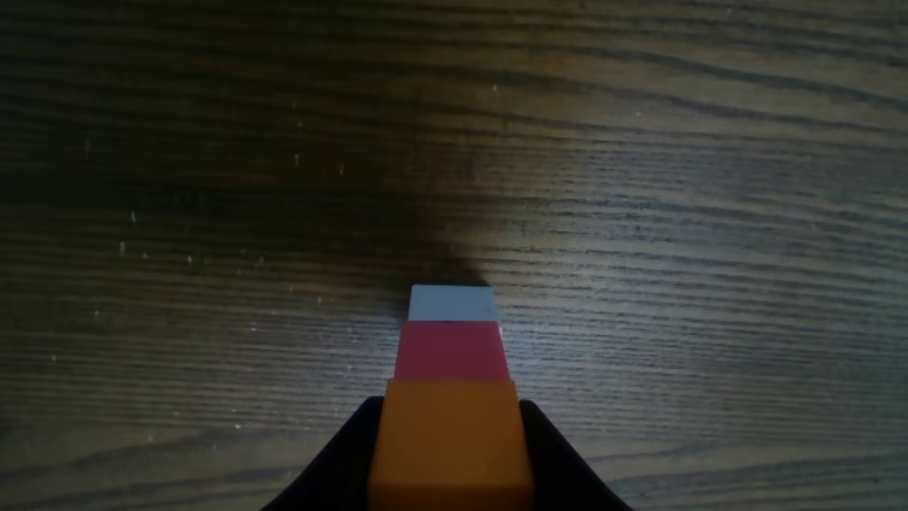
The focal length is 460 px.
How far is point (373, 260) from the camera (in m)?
0.144
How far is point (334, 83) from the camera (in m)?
0.127
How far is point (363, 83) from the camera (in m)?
0.127
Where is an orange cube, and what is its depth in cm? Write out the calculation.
Location: (451, 459)
Edges: (376, 444), (525, 444)
Size in the image = 525 − 376 = 149 px
True size ≈ 2.4 cm
Distance = focal length × true size / size in the image = 460 × 2.4 / 149 = 7.4 cm
